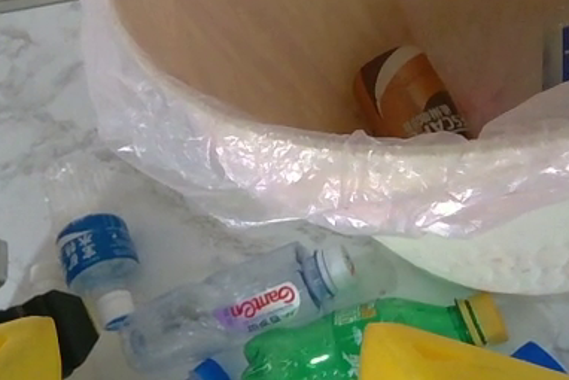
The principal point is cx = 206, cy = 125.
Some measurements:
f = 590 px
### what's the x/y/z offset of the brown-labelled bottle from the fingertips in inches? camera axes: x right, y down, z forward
(5.5, -2.2, 12.0)

